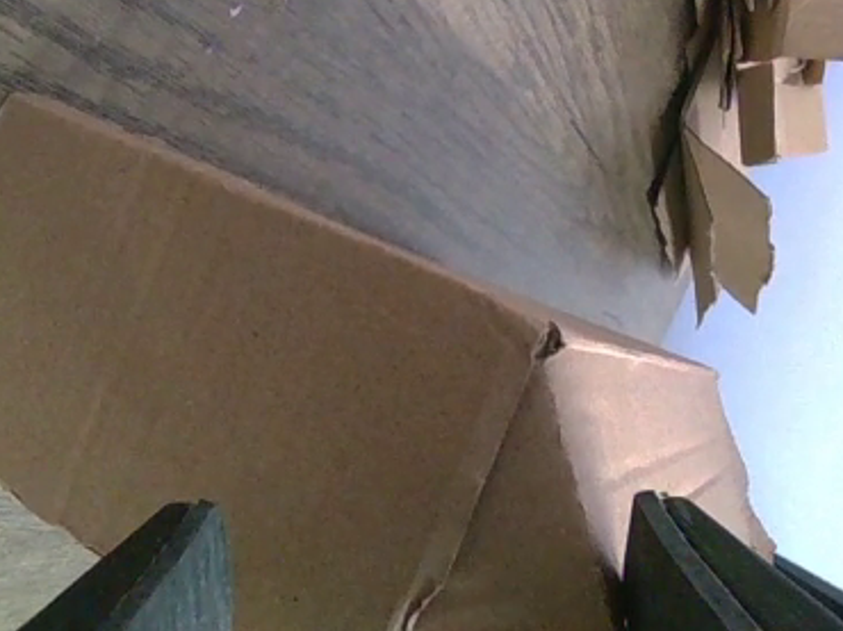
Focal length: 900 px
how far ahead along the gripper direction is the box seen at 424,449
0.3 inches
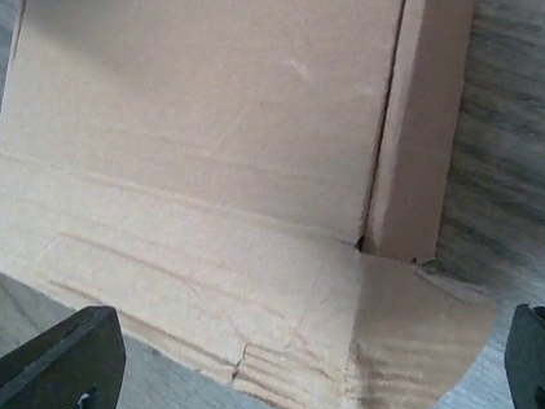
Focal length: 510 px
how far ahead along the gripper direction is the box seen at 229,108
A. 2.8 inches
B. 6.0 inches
A. 2.8 inches
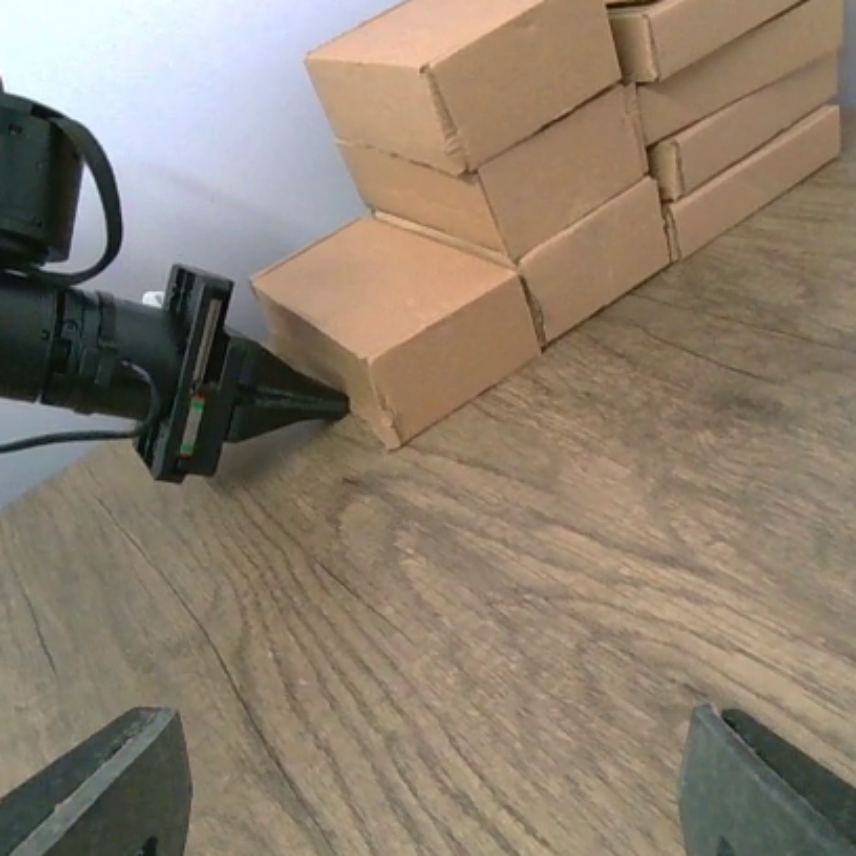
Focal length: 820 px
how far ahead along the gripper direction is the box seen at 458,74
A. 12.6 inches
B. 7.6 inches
A. 12.6 inches
